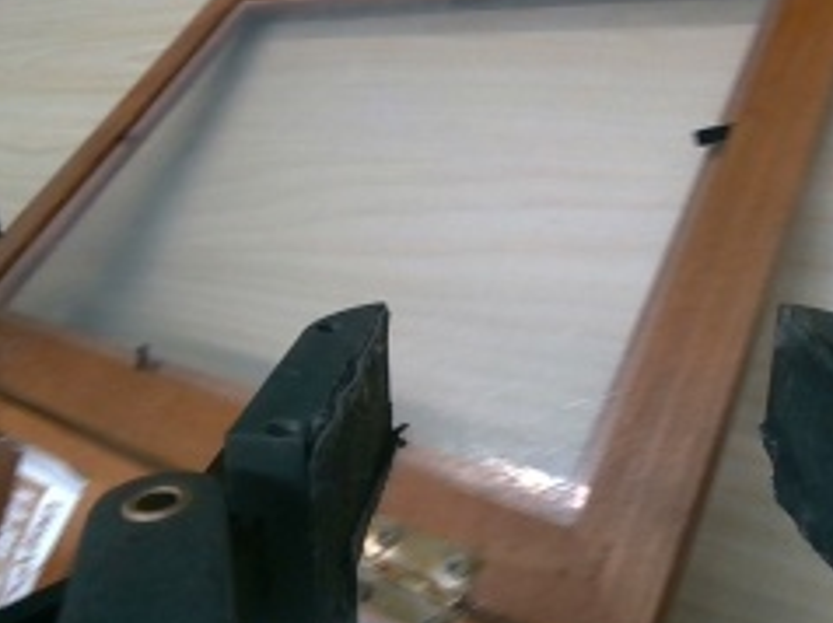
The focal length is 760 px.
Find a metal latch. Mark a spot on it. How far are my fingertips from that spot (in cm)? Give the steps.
Where the fingertips would meet: pixel (573, 351), depth ≈ 11.2 cm
Metal latch: pixel (418, 568), depth ≈ 13.1 cm
Forward = object depth − fingertip depth = 13.1 − 11.2 = 1.9 cm
Right of the fingertips ≈ -2.5 cm
Down from the fingertips ≈ 3.8 cm
Distance = √(forward² + right² + down²) = √(1.9² + (-2.5)² + 3.8²) = 4.9 cm
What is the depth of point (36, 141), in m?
0.369
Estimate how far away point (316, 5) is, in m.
0.301
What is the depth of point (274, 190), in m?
0.272
